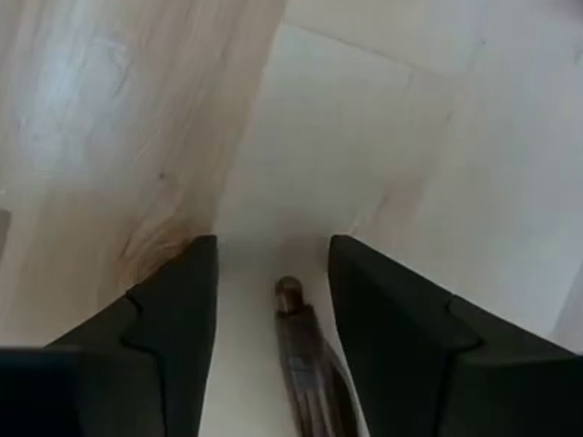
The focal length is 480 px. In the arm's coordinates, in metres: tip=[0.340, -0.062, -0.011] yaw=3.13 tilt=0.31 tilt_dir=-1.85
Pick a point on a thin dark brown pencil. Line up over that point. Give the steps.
Thin dark brown pencil: at (304, 356)
Going straight down, the gripper lands at: (277, 259)
Gap right in the image ≈ 0.005 m
Gap up in the image ≈ -0.021 m
Image right, in the arm's axes = (cos(yaw), sin(yaw)) = (cos(3.13), sin(3.13)) = (-1.000, 0.012)
Image up, in the arm's axes = (-sin(yaw), cos(yaw)) = (-0.012, -1.000)
Move = gap right × image right + gap up × image up = 0.005 × (-1.000, 0.012) + (-0.021) × (-0.012, -1.000) = (-0.005, 0.021) m
Goal = tip + move = (0.340, -0.062) + (-0.005, 0.021) = (0.335, -0.041) m
Distance to move = √((-0.005)² + 0.021²) = 0.022 m
Lined up already (within 0.02 m)? 0.022 ≥ 0.02, so no
